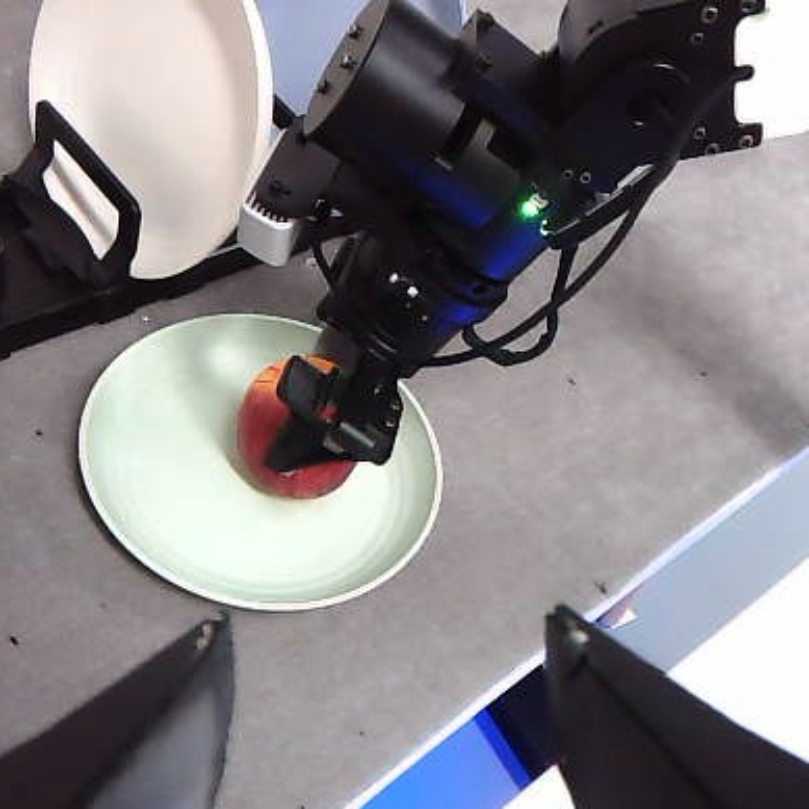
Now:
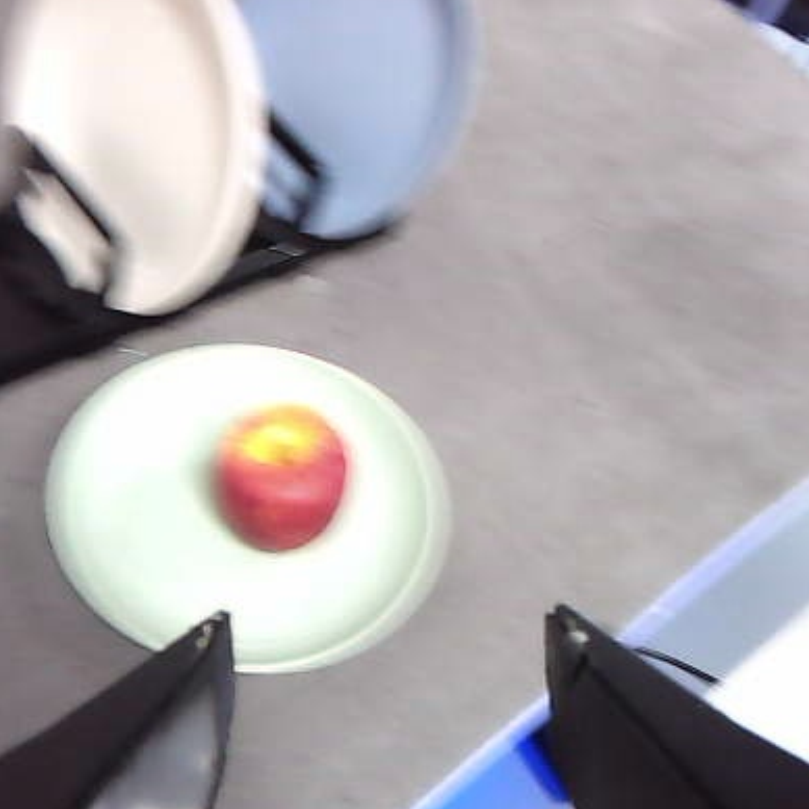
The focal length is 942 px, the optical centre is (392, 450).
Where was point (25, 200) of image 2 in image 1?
[48, 172]
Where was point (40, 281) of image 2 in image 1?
[58, 248]
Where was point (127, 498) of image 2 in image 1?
[149, 452]
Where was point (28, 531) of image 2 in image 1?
[54, 480]
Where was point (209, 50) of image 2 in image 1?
[239, 30]
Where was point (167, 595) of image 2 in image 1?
[190, 540]
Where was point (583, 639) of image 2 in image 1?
on the gripper
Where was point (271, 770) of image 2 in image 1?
[290, 704]
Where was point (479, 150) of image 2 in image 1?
hidden
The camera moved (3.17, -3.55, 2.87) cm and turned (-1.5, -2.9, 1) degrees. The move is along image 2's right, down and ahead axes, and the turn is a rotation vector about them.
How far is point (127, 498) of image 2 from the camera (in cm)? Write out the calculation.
Match in image 1: (149, 452)
Lens distortion: small
Corrected for the turn = (149, 452) rotated by (1.5, 2.9, -1) degrees = (199, 431)
Shift in x = 199 - 127 = 72 px
Pixels from centre = 199 - 392 = -193 px
Depth = (focal length * move right - pixels from centre * move ahead) / shift = (942 * 3.17 - (-193) * 2.87) / 72 = (2986.14 - (-553.91)) / 72 = 3540.05 / 72 = 49.2 cm
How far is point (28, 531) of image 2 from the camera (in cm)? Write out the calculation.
Match in image 1: (54, 480)
Lens distortion: small
Corrected for the turn = (54, 480) rotated by (1.5, 2.9, -1) degrees = (107, 460)
Shift in x = 107 - 28 = 79 px
Pixels from centre = 107 - 392 = -285 px
Depth = (focal length * move right - pixels from centre * move ahead) / shift = (942 * 3.17 - (-285) * 2.87) / 79 = (2986.14 - (-817.95)) / 79 = 3804.09 / 79 = 48.2 cm
